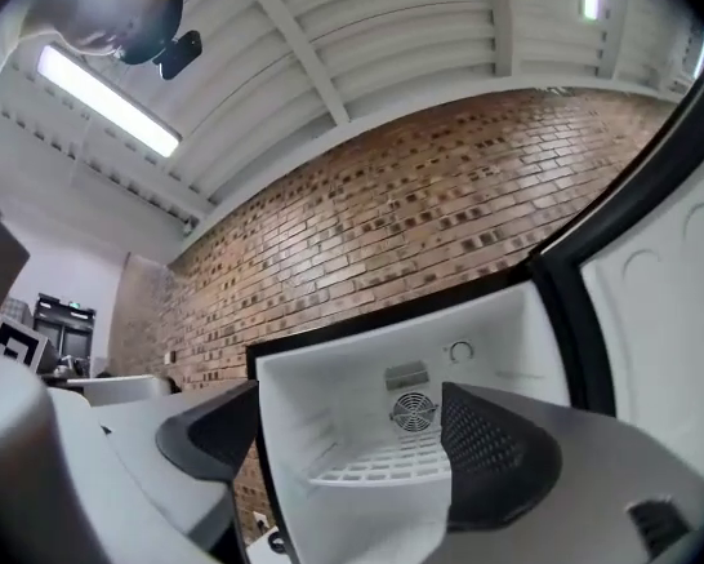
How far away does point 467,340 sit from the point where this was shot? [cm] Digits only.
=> 36.1
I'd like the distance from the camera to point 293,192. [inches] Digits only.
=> 45.9
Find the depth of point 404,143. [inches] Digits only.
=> 38.2
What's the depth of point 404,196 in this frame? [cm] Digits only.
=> 85.0
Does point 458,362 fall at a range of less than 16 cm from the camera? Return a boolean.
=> False
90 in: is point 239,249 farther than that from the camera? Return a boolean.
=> False
